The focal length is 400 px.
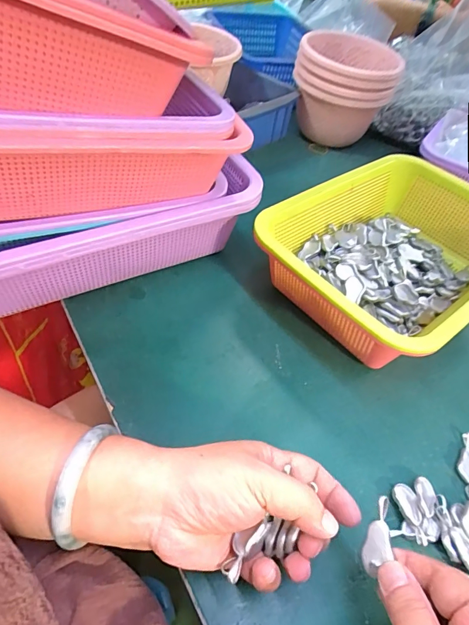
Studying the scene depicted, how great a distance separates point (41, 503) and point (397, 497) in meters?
0.236

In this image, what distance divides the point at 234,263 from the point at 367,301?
15.0 cm

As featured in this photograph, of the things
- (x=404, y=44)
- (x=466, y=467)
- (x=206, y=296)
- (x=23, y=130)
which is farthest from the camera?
(x=404, y=44)

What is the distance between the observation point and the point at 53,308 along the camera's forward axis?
0.618 metres

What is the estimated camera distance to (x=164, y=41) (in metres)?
0.236

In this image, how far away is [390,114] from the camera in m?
0.651

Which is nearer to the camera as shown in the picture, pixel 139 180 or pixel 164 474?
pixel 164 474

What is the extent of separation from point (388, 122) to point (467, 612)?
2.184 ft

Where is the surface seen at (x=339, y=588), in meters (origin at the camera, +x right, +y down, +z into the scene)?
(0.067, 0.177, 0.255)

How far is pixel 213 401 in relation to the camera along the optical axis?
0.332 metres

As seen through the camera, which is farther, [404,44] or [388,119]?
[404,44]

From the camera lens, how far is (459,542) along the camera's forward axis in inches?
10.61

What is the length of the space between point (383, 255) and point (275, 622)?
32.3 cm

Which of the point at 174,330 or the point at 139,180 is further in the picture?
the point at 174,330

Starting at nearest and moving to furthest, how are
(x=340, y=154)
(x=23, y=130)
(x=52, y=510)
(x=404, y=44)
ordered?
1. (x=52, y=510)
2. (x=23, y=130)
3. (x=340, y=154)
4. (x=404, y=44)

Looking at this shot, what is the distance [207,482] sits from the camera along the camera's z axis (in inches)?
8.28

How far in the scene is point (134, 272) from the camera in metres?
0.403

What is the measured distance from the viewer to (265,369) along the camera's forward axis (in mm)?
360

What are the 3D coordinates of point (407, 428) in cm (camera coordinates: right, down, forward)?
(14.4, 9.7, 33.4)

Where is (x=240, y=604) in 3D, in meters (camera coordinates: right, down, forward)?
(0.003, 0.180, 0.246)

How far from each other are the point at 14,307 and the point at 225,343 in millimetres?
189

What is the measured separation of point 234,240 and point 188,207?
11.6 cm

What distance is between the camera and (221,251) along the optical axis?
1.476 feet
